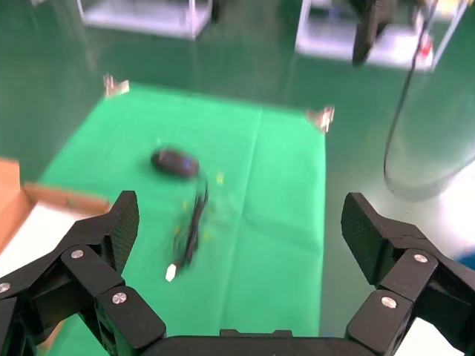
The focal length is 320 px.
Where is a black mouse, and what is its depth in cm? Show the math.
Position in the image: (172, 162)
Edge pixels: (152, 156), (198, 169)
Size in the image = √((198 − 152)² + (169 − 156)²) = 48 px
Real size ≈ 10.1 cm
Depth = focal length × real size ÷ size in the image = 320 × 10.1 ÷ 48 = 67.3 cm
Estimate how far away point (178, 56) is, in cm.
235.5
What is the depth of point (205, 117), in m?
0.797
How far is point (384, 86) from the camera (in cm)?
213.8
